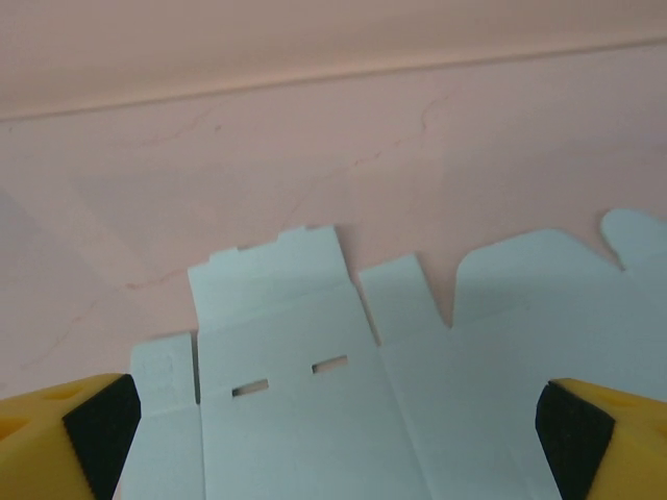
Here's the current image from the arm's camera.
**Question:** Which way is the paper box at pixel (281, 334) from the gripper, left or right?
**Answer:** left

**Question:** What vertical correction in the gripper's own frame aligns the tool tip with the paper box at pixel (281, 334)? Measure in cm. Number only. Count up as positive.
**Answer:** -8.0

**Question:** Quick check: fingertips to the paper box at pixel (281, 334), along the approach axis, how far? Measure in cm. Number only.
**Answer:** 12.3

